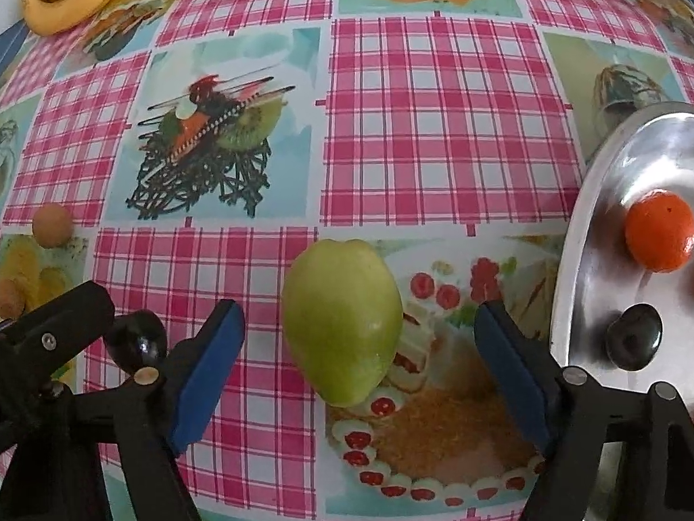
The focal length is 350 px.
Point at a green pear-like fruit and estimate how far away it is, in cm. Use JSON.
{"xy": [340, 294], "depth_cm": 9.9}
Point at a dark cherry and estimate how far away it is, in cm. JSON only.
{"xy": [135, 338], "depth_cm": 11.1}
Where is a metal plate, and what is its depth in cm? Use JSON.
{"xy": [653, 159], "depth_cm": 12.7}
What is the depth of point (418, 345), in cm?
12.5
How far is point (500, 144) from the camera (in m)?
0.151
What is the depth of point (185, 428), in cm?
6.1
